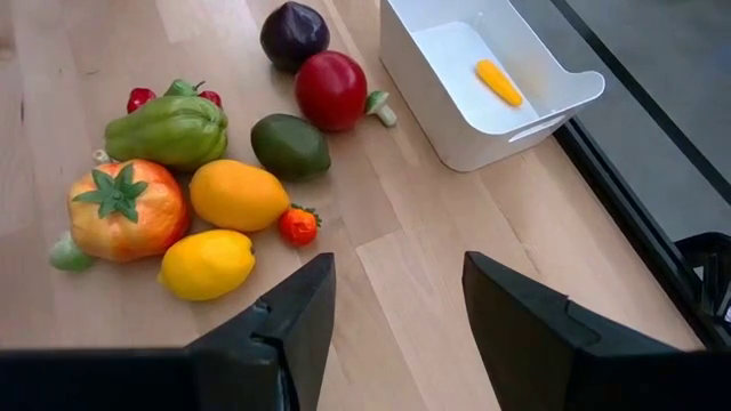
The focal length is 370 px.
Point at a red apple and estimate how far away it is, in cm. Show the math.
Location: (331, 88)
Edge pixels: (331, 50), (331, 131)
Apparent size = 131 - 50 = 81 px
True size ≈ 7.2 cm
Distance from the camera = focal length · true size / apparent size = 370 · 7.2 / 81 = 32.9 cm
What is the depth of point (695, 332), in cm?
32.1
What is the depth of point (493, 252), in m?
0.337
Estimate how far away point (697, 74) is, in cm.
160.2
